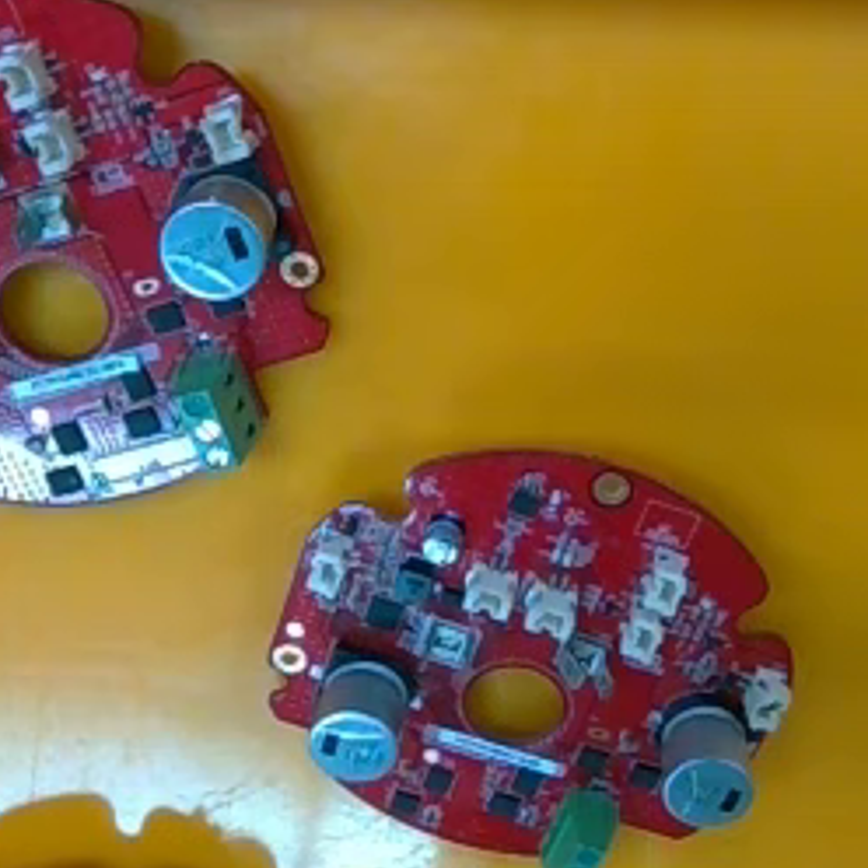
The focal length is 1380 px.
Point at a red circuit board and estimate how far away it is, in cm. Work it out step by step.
Position in the image: (582, 558)
Edges: (294, 574), (766, 732)
Size in the image = √((766 - 294)² + (732 - 574)²) = 498 px
True size ≈ 8.9 cm
Distance from the camera = focal length × true size / size in the image = 1380 × 8.9 / 498 = 24.7 cm
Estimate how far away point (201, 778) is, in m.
0.270
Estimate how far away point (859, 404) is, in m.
0.244
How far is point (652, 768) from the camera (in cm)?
25.8
